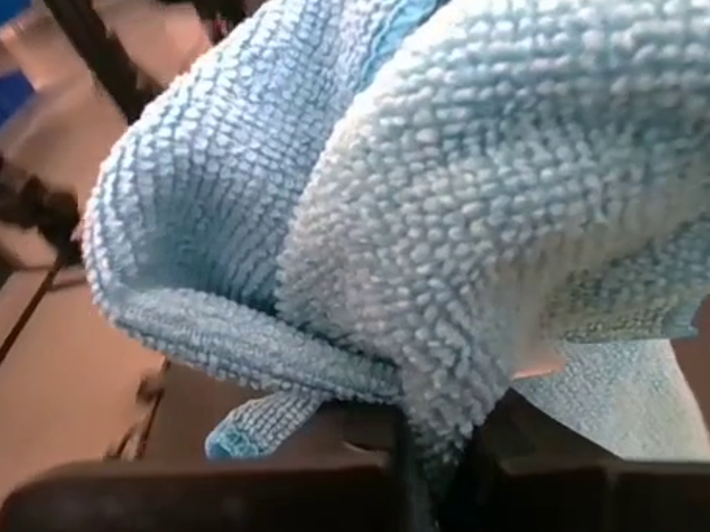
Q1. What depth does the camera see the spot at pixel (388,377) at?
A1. approx. 7.6 centimeters

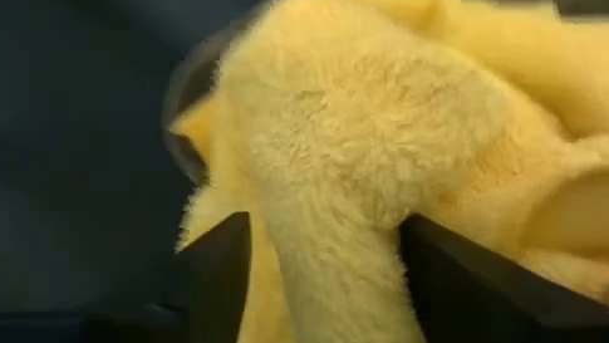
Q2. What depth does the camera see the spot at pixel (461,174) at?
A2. approx. 10.0 centimeters

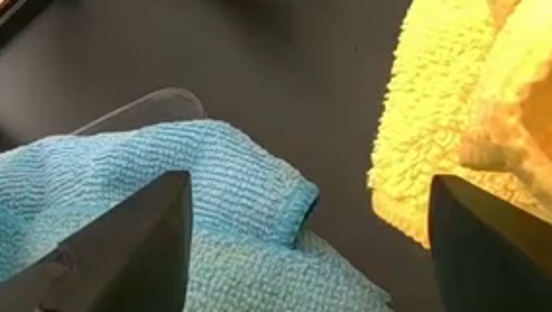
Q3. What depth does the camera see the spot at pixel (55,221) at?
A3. approx. 16.1 centimeters

